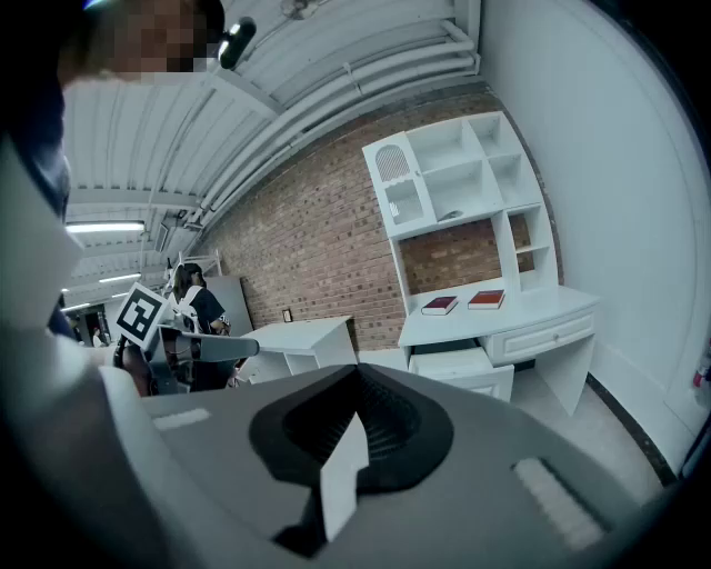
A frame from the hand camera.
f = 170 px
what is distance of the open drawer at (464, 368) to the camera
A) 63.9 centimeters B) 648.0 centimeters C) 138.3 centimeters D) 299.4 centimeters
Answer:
A) 63.9 centimeters
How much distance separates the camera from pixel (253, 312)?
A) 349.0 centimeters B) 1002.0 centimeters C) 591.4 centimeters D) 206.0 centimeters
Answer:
D) 206.0 centimeters
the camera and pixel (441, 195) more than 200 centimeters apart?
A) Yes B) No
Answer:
B) No
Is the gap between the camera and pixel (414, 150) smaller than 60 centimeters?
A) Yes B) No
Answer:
B) No
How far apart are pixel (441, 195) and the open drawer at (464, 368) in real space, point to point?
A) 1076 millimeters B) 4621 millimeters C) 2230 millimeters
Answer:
A) 1076 millimeters
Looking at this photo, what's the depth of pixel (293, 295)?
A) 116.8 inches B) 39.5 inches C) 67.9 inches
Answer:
C) 67.9 inches
